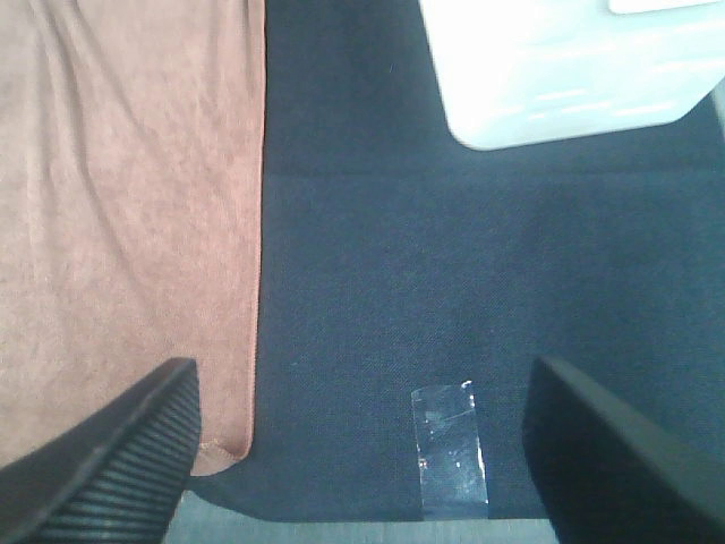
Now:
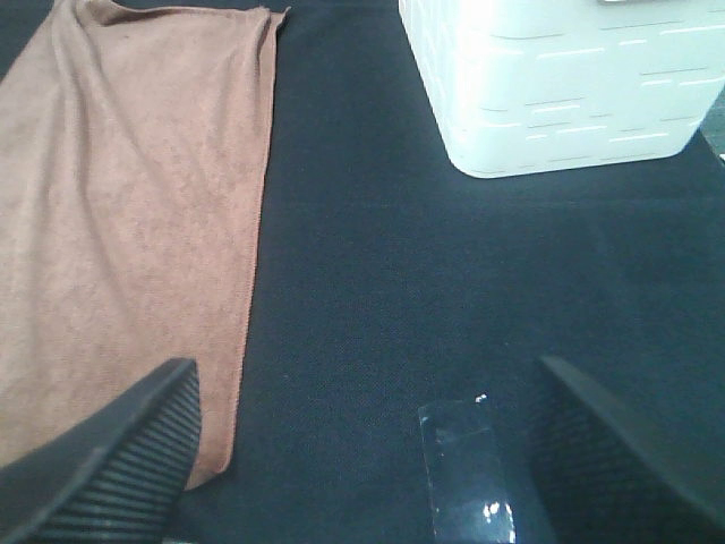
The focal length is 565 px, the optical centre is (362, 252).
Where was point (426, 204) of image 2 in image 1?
[423, 178]
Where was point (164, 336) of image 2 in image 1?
[183, 324]
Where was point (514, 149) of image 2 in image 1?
[513, 125]
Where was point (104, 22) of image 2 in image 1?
out of view
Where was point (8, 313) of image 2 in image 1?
[36, 302]
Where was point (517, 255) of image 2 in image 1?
[508, 236]
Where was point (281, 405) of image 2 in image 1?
[292, 391]
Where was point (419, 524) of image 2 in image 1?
[411, 494]
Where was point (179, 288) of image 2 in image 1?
[191, 275]
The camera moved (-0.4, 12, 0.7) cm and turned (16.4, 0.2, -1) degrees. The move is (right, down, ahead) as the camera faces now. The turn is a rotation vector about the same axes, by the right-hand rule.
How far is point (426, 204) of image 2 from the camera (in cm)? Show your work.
Match in image 1: (423, 178)
Lens distortion: small
With the camera's turn undone = (423, 178) rotated by (-16.4, -0.2, 1) degrees = (421, 342)
Shift in y = 342 - 204 = 138 px
Pixels from centre = 342 - 252 = 90 px
Depth = (focal length × move down - pixels from centre × move ahead) / shift = (565 × 12 - 90 × 0.7) / 138 = (6780 - 63) / 138 = 6717 / 138 = 48.7 cm
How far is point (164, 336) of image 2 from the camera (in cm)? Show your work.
Match in image 1: (183, 324)
Lens distortion: small
With the camera's turn undone = (183, 324) rotated by (-16.4, -0.2, 1) degrees = (163, 496)
Shift in y = 496 - 336 = 160 px
Pixels from centre = 496 - 252 = 244 px
Depth = (focal length × move down - pixels from centre × move ahead) / shift = (565 × 12 - 244 × 0.7) / 160 = (6780 - 170.8) / 160 = 6609.2 / 160 = 41.3 cm
